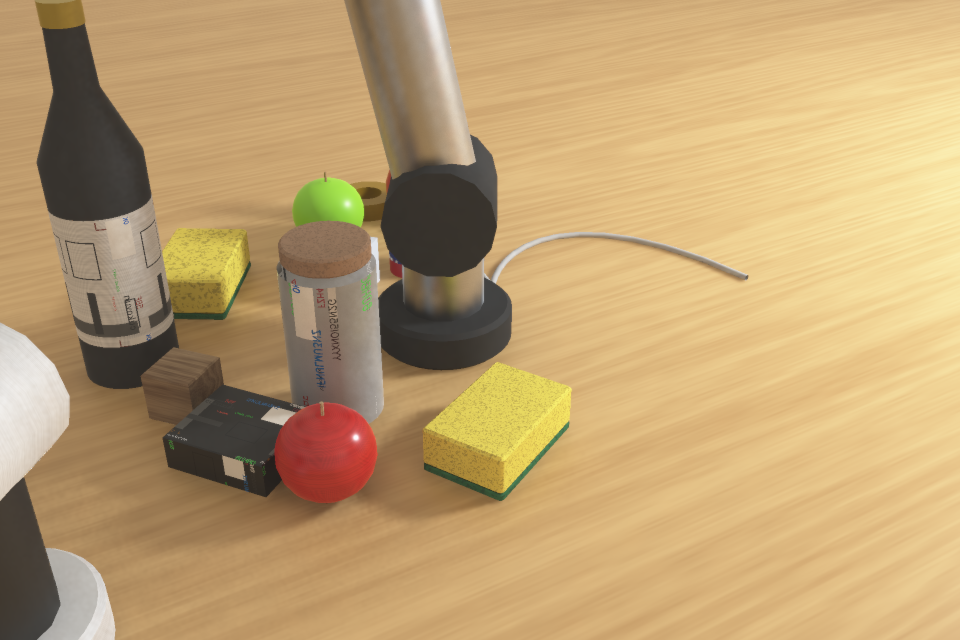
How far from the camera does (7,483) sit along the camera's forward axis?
493mm

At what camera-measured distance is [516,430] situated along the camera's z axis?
27.79 inches

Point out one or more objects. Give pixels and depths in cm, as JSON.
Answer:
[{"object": "box", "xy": [231, 439], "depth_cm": 71.1}]

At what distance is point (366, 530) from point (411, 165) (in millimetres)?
277

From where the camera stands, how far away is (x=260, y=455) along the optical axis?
696 millimetres

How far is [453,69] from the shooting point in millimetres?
755

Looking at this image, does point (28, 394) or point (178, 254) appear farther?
point (178, 254)

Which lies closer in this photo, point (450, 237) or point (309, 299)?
point (309, 299)

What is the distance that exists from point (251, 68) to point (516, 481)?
3.451ft

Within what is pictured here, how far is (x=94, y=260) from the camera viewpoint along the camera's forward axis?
75.2cm

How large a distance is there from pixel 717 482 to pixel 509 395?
6.37 inches

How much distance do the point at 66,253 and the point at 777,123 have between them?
951 millimetres

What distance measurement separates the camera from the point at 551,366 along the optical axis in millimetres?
844

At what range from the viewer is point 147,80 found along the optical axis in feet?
4.916

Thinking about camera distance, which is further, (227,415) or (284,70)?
(284,70)

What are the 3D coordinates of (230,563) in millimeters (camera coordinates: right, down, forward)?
(-161, 157, 646)

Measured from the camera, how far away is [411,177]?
0.759m

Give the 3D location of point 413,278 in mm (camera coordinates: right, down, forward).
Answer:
(-55, -34, 827)
